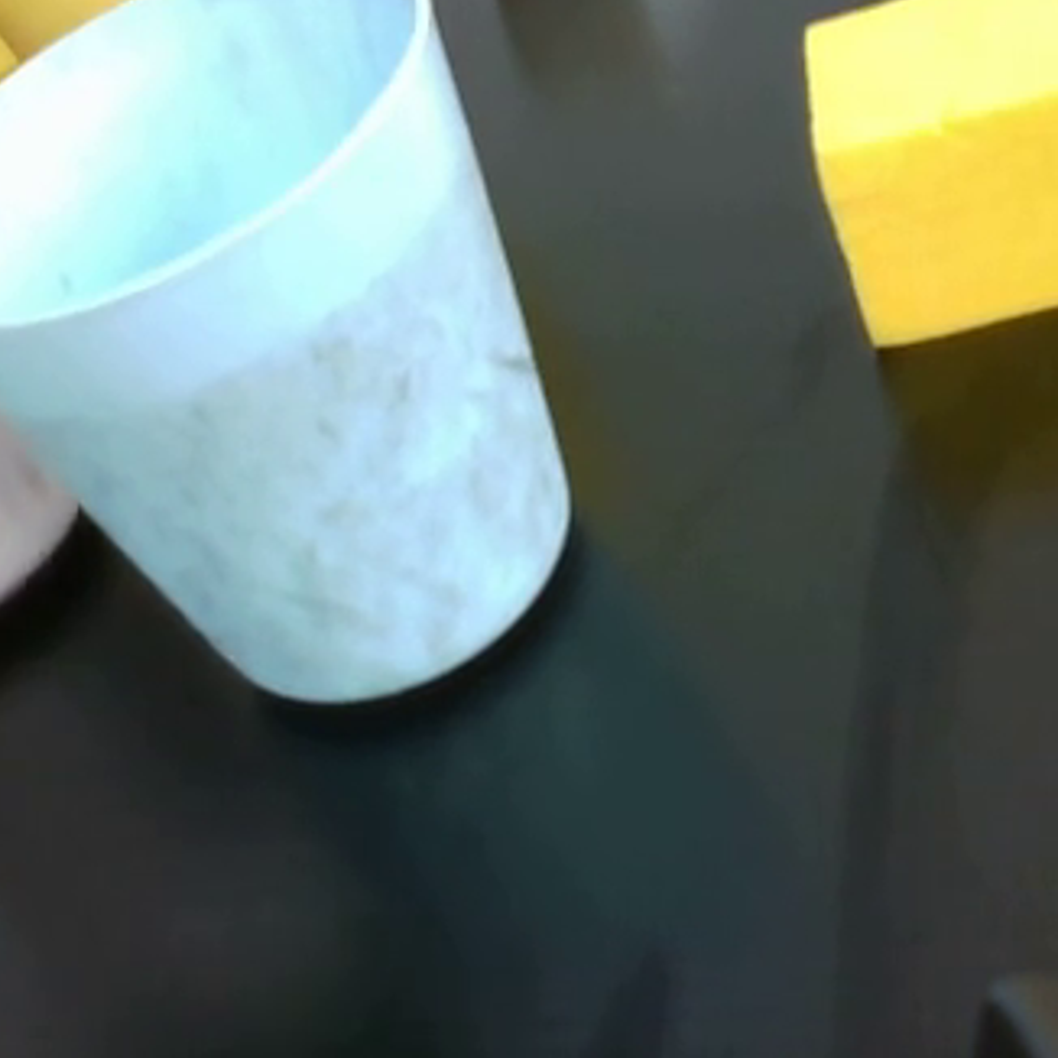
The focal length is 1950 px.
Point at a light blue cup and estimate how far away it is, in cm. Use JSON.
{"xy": [319, 358], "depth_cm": 21.5}
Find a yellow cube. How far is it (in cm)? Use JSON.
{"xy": [962, 163], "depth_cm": 24.0}
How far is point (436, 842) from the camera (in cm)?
23.7
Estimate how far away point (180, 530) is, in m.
0.235
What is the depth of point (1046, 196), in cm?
24.3
